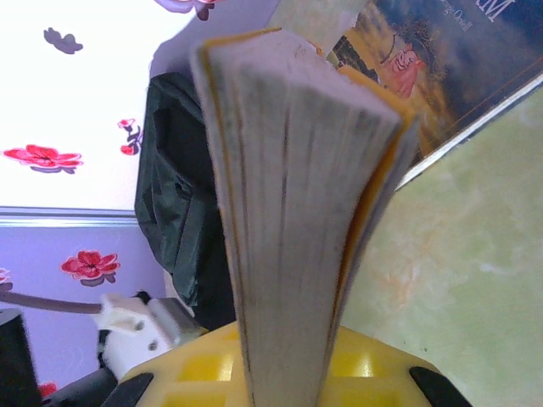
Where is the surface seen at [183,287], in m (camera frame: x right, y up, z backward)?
(-0.129, -0.119, -0.470)

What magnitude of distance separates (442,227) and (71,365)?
74.0 cm

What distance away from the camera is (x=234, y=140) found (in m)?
0.045

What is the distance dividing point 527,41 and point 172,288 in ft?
2.239

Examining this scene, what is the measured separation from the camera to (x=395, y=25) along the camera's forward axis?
0.243 m

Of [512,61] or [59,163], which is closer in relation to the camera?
[512,61]

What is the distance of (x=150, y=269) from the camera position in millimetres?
819

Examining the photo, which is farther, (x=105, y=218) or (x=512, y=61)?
(x=105, y=218)

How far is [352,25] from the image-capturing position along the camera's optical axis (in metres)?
0.298

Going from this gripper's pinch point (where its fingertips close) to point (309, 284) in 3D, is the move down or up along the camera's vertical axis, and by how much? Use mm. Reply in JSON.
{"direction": "up", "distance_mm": 24}

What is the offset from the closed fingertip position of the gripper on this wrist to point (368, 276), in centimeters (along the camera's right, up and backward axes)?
(7.6, -2.4, -17.9)

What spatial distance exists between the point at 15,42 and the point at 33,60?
0.027 meters

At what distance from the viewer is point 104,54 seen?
0.444 metres

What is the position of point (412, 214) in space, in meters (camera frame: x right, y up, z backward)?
(0.102, -0.007, -0.242)

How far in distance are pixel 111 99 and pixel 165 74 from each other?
0.121 meters

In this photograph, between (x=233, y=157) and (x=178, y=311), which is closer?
(x=233, y=157)

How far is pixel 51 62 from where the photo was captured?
0.436m

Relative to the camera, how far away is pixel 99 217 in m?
0.802

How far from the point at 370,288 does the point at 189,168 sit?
0.819 feet

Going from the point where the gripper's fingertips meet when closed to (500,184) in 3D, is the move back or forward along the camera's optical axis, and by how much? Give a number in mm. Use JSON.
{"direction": "forward", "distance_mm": 101}

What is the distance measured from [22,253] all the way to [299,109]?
858mm

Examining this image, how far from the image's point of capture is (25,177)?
24.85 inches

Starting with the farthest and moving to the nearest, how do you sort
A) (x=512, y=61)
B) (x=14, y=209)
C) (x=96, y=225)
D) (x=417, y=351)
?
(x=96, y=225), (x=14, y=209), (x=417, y=351), (x=512, y=61)

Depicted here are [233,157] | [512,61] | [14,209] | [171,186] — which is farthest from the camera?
[14,209]

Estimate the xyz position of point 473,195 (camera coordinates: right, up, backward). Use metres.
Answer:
(0.126, 0.005, -0.206)

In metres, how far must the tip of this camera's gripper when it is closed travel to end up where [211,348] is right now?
0.025

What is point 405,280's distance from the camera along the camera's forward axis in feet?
0.799
